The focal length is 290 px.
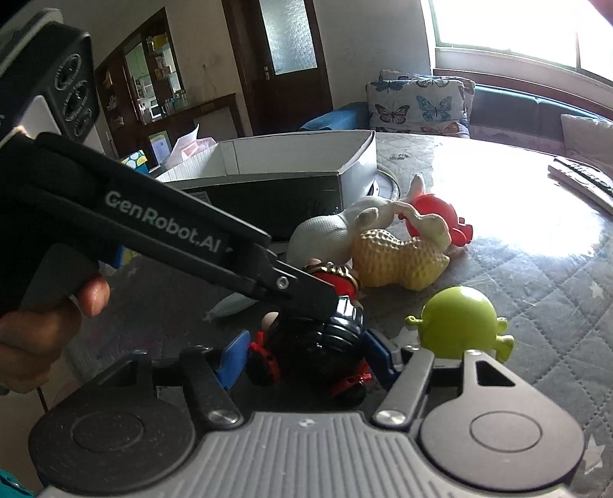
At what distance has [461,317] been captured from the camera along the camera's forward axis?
0.432 ft

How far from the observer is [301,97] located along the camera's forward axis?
2150 millimetres

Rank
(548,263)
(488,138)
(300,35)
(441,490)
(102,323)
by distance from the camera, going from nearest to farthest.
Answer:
(441,490)
(548,263)
(102,323)
(488,138)
(300,35)

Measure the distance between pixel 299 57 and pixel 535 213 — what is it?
8.412ft

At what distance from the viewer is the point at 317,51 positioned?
167.8cm

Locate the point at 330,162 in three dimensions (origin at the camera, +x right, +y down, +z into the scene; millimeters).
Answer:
(36, -155, 412)

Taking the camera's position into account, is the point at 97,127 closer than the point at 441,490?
No

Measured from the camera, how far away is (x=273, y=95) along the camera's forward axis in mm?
2280

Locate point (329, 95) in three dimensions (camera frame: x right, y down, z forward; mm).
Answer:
(173, -1286, 1884)

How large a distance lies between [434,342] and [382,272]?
70mm

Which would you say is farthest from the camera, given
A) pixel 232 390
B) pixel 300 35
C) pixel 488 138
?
pixel 300 35

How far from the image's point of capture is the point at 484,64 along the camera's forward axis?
1505mm

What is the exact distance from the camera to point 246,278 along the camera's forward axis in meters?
0.081

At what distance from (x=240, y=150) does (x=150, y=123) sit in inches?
88.89

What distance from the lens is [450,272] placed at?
21.8 centimetres

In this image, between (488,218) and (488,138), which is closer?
(488,218)

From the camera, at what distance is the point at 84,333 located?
0.236m

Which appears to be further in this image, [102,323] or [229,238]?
[102,323]

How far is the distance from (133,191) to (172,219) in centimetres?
1.3

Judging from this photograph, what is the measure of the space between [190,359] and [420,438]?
70 millimetres

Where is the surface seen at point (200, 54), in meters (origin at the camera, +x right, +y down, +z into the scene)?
(-1.039, -2.055, 2.066)

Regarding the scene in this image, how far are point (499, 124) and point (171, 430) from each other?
6.365 ft

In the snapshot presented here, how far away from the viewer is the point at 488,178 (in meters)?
0.342
